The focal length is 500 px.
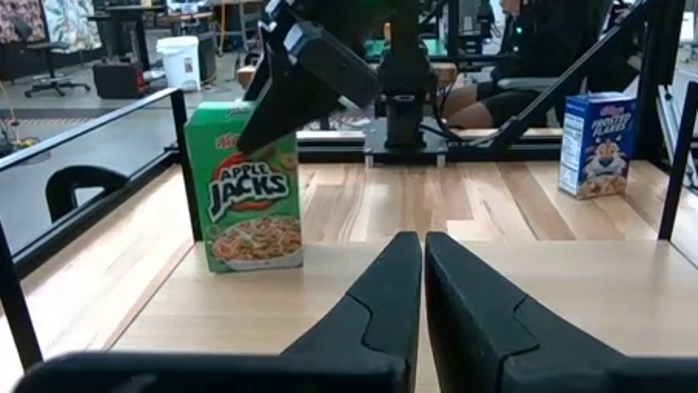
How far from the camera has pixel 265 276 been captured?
1.572ft

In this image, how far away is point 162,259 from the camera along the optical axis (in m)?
0.524

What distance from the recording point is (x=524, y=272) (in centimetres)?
45.9

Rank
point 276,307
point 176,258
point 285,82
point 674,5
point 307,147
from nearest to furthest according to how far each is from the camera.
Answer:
point 285,82, point 276,307, point 176,258, point 674,5, point 307,147

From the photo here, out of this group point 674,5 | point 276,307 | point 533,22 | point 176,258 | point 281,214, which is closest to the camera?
point 281,214

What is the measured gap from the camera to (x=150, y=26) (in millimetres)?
4745

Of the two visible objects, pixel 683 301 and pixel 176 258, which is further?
pixel 176 258

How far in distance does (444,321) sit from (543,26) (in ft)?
6.152

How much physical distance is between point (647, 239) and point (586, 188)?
11.6 centimetres

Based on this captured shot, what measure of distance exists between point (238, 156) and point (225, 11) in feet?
15.939

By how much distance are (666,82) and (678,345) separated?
18.32 inches

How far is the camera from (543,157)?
740 millimetres

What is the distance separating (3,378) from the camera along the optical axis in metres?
0.375

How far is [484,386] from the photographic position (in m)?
0.066

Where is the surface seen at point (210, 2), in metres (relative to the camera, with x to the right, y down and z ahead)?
(-1.279, -1.799, 4.606)

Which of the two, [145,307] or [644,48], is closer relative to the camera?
[145,307]

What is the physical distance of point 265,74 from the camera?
1.277 ft

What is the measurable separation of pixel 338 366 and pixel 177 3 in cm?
517.4

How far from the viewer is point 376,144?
0.773 meters

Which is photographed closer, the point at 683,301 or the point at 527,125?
the point at 683,301

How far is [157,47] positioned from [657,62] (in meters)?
4.765

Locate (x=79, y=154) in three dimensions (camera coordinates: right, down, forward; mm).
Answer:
(-1827, -287, 3486)

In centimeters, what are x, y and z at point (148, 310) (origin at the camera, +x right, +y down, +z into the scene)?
(-17.0, 9.7, 44.3)
